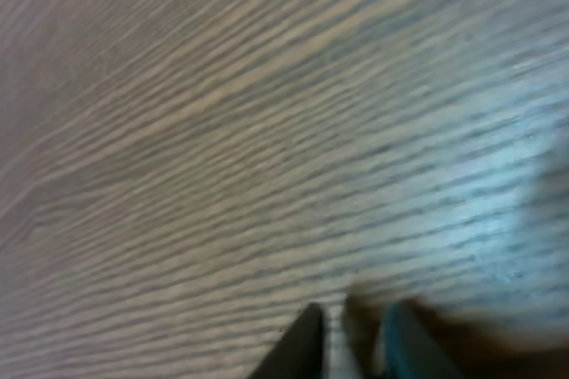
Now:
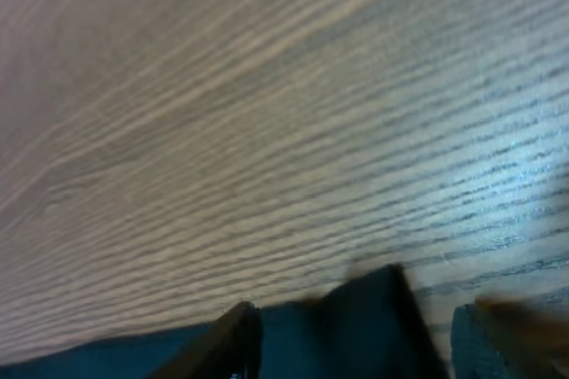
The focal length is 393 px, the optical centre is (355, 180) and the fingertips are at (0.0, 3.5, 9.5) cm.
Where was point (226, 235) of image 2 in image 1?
[253, 272]
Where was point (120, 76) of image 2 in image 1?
[121, 78]
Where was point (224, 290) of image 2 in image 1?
[251, 339]
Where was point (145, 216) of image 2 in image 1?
[149, 244]
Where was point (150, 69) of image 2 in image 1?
[158, 69]
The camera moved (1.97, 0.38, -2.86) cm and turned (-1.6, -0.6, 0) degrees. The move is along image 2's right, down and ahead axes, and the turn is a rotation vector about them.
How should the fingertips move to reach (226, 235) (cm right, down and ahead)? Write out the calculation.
In image 1: (253, 272)
Lens distortion: small
With the camera's turn undone = (253, 272) rotated by (1.6, 0.6, 0) degrees = (258, 260)
Disparity in x = 258 − 226 = 32 px
Pixels from centre = 258 − 355 = -97 px
Depth = (focal length × move right − pixels from centre × move ahead) / disparity = (393 × 1.97 − (-97) × (-2.86)) / 32 = (774.21 − 277.42) / 32 = 496.79 / 32 = 15.5 cm
Right of the camera = (x − centre x) × depth / focal length = (226 − 355) × 15.5 / 393 = -5.1 cm
Down from the camera = (y − centre y) × depth / focal length = (235 − 180) × 15.5 / 393 = 2.2 cm
Offset = (right, down, depth) − fingertips = (-5.1, 2.2, 15.5) − (0.0, 3.5, 9.5) = (-5.1, -1.3, 6.0) cm
Between the fingers? no
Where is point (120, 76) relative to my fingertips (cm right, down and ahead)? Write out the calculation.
In image 1: (121, 78)
Lens distortion: small
With the camera's turn undone = (121, 78) rotated by (1.6, 0.6, 0) degrees = (125, 67)
Disparity in y = 67 − 76 = -9 px, too small to triangulate
Depth ≈ 19.2 cm
Right of the camera = (x − centre x) × depth / focal length = (120 − 355) × 19.2 / 393 = -11.5 cm
Down from the camera = (y − centre y) × depth / focal length = (76 − 180) × 19.2 / 393 = -5.1 cm
Offset = (right, down, depth) − fingertips = (-11.5, -5.1, 19.2) − (0.0, 3.5, 9.5) = (-11.5, -8.6, 9.7) cm
Between the fingers? no
